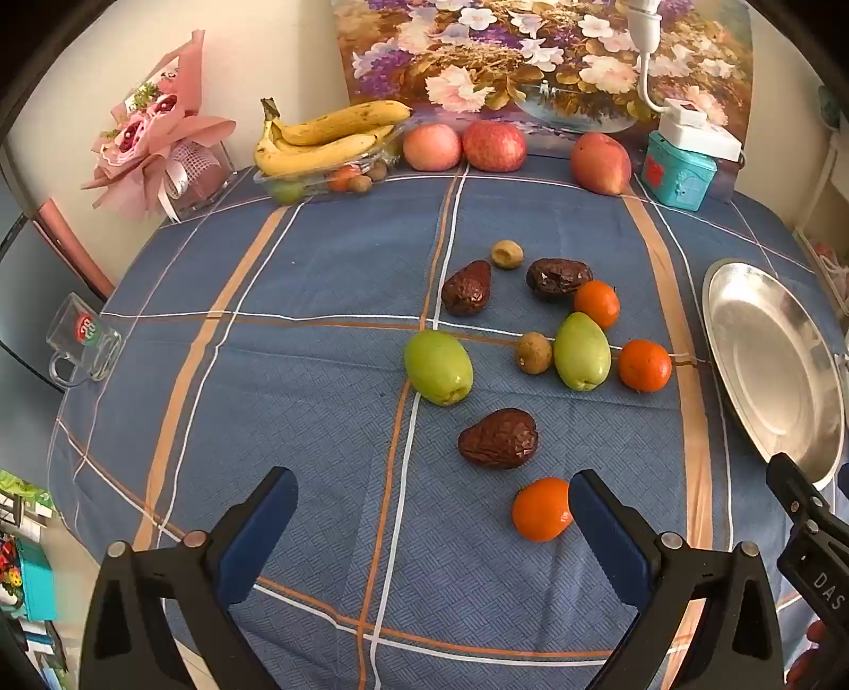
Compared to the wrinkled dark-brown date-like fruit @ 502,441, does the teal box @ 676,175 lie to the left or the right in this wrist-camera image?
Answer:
Right
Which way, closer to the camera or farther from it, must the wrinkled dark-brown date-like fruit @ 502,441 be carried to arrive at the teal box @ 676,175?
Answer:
Farther
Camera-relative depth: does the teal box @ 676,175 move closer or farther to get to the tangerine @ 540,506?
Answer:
Closer
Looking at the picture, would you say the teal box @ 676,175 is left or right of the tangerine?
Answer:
Right
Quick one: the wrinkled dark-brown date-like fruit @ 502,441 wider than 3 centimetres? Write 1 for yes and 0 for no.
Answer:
1
